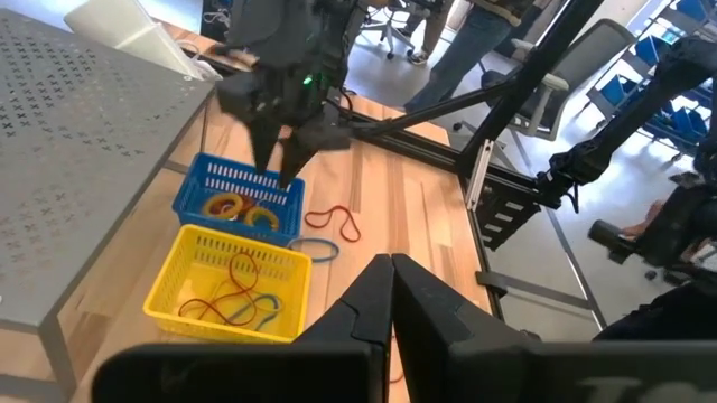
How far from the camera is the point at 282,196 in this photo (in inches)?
21.38

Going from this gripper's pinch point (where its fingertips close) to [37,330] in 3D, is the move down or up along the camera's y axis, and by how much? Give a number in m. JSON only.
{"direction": "down", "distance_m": 0.057}

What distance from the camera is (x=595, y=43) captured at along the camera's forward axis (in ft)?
7.36

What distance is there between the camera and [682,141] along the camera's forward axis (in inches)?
164.16

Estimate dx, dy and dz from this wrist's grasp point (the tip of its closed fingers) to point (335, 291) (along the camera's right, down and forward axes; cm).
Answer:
(-4.5, 9.9, 38.6)

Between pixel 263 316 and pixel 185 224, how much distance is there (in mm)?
143

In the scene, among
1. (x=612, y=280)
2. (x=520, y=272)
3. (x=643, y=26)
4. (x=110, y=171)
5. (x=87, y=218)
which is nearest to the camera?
(x=87, y=218)

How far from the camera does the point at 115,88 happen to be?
1.227ft

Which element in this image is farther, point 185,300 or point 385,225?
point 385,225

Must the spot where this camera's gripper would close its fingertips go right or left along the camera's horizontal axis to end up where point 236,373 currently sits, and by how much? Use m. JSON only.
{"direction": "left", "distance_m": 0.022}

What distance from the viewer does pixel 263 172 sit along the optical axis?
48.9 centimetres

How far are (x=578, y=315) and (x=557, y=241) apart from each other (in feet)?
1.99

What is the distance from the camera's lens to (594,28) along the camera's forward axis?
2.29 m

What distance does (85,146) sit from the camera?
312mm

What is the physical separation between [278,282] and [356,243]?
151 mm

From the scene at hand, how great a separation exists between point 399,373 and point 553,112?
7.959 ft

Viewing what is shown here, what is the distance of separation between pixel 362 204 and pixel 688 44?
645 mm

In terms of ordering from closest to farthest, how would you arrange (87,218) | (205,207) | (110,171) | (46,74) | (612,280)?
1. (87,218)
2. (110,171)
3. (46,74)
4. (205,207)
5. (612,280)

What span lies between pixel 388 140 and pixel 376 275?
0.72 m

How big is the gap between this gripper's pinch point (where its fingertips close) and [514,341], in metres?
0.06

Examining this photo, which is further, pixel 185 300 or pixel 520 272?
pixel 520 272

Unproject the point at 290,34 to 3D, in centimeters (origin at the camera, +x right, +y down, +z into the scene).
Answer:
(-6.0, -14.7, 31.1)

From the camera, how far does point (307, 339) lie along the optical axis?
5.8 cm

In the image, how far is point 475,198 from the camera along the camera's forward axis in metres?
0.76

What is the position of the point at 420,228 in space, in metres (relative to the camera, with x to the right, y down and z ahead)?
(0.107, 0.043, 0.653)

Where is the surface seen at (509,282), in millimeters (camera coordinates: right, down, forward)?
(826, 433, 2014)

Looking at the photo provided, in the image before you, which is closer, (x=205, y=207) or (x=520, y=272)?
(x=205, y=207)
